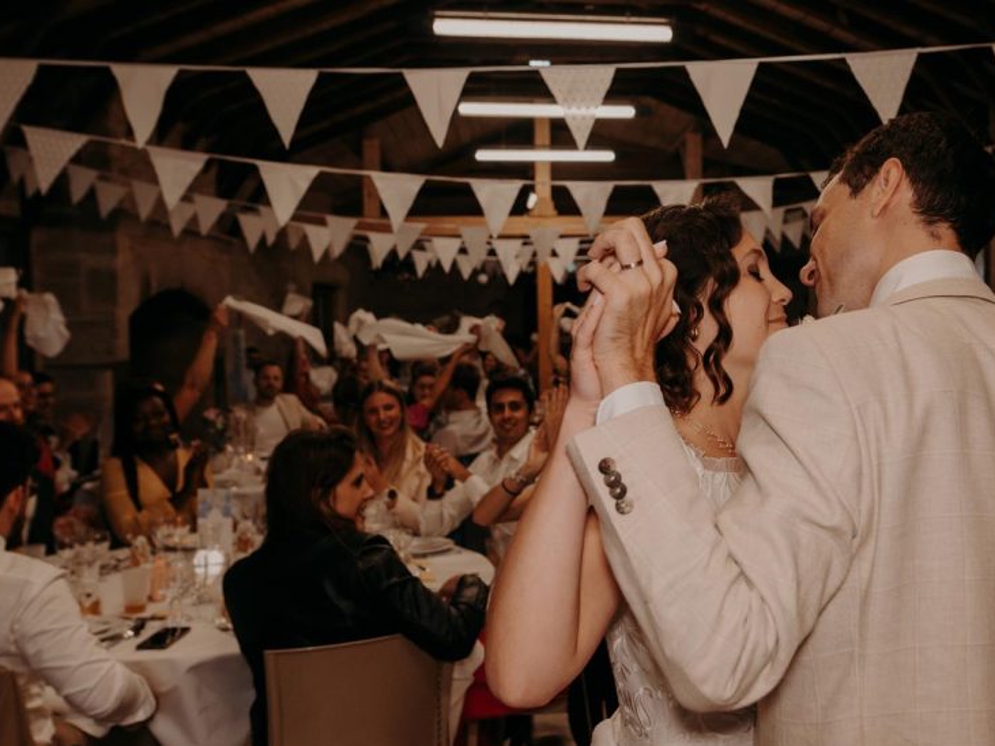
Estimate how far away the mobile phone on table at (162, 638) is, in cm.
294.5
